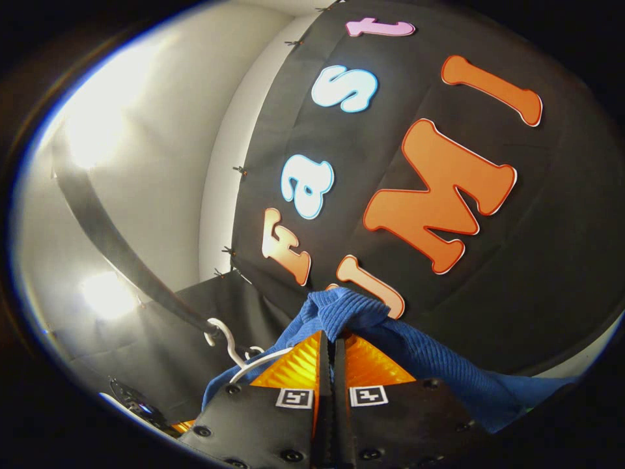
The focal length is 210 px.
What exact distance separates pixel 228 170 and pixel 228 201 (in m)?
0.210

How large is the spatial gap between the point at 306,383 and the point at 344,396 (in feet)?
0.067

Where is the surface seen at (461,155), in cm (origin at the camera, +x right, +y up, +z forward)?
(35.5, 22.3, 37.7)

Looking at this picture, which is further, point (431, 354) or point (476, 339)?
point (476, 339)

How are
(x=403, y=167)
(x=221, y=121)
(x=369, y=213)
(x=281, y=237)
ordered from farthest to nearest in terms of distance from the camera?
(x=221, y=121)
(x=281, y=237)
(x=369, y=213)
(x=403, y=167)

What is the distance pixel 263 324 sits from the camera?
87.2 cm

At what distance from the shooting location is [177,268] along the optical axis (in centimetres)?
128.9

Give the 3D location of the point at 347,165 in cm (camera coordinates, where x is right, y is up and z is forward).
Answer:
(10.5, 24.2, 61.0)

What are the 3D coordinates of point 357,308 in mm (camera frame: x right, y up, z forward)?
(29, -55, 127)

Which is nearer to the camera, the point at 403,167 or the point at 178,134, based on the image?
the point at 403,167

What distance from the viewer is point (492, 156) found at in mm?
320

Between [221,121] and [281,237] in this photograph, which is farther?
[221,121]

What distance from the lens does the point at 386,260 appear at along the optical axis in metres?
0.602

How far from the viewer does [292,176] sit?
0.781 m

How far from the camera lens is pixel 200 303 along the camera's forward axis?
0.928 metres

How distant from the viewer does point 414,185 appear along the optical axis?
0.488m

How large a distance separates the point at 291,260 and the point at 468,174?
2.389 feet

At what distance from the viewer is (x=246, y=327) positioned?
34.01 inches

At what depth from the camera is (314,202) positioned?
733mm

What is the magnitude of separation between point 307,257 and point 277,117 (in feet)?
2.273

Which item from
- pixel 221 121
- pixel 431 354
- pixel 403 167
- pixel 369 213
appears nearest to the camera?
pixel 431 354

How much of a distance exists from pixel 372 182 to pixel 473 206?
11.52 inches

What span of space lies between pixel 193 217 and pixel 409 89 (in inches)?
58.74
